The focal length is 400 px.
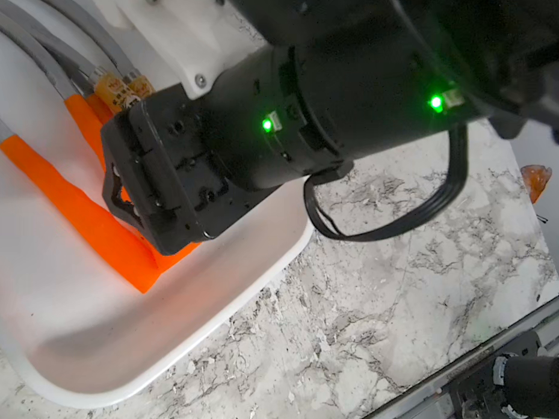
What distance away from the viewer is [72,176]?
0.292 m

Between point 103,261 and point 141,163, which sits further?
point 103,261

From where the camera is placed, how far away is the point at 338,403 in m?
0.399

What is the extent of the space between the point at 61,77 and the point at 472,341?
1.762 ft

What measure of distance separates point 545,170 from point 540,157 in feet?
0.073

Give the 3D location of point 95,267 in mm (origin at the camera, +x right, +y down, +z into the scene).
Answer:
(-140, 41, 287)

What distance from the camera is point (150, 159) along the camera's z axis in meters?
0.174

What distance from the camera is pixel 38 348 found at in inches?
9.88

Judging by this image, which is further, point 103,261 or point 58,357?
point 103,261

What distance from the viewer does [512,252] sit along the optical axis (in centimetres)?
65.2

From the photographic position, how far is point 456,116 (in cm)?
12.7

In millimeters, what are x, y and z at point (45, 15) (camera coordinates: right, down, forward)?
(-193, -150, 307)

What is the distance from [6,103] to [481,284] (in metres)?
0.582

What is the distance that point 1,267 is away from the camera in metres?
0.249

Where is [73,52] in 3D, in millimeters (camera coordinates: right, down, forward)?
(-166, -118, 304)

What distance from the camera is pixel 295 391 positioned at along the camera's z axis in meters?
0.373

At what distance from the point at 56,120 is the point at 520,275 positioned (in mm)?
641

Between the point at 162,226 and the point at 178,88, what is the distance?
60 mm

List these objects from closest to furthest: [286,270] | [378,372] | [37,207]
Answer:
1. [37,207]
2. [286,270]
3. [378,372]

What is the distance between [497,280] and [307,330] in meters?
0.341

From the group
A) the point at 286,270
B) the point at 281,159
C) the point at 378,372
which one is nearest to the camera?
the point at 281,159

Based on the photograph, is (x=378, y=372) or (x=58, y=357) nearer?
(x=58, y=357)

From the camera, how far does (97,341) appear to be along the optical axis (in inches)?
10.78
